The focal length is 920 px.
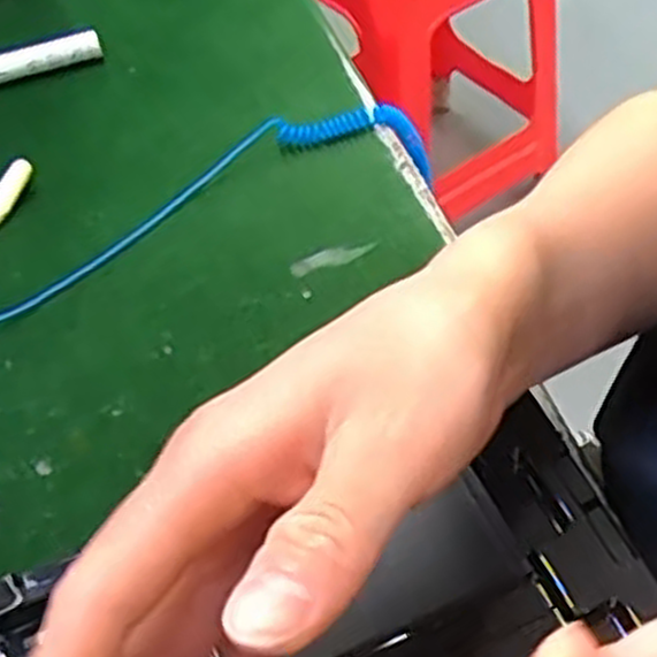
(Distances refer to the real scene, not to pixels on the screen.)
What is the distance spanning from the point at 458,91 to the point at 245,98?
3.620 feet

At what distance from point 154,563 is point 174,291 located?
259 millimetres

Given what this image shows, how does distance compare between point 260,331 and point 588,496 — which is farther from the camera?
point 260,331

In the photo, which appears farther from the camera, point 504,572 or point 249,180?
point 249,180

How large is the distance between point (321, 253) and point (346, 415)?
24.8 cm

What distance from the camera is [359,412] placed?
0.201 meters

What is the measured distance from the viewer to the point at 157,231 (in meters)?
0.464

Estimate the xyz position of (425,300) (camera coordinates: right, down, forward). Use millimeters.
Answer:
(25, -7, 234)

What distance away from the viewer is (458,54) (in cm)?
149.6

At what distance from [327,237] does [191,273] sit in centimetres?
6.8

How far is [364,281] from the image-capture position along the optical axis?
434 millimetres

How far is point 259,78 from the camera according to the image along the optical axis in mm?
547

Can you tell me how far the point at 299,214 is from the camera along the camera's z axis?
46.5 centimetres

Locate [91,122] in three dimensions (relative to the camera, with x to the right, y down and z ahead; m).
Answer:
(-0.133, -0.115, 0.526)

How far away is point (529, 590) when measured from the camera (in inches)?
11.43

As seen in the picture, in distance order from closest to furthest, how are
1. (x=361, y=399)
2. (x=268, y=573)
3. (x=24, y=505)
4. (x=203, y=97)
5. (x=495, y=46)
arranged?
(x=268, y=573)
(x=361, y=399)
(x=24, y=505)
(x=203, y=97)
(x=495, y=46)

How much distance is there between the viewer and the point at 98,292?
0.442 metres

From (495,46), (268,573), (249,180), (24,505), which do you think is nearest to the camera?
(268,573)

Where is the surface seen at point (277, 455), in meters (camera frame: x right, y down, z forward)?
(-0.011, 0.028, 0.199)

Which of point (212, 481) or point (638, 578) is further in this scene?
point (638, 578)

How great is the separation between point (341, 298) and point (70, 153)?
0.601 feet

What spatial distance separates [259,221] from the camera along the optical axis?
46.4 cm

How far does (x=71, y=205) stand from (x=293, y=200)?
116 millimetres
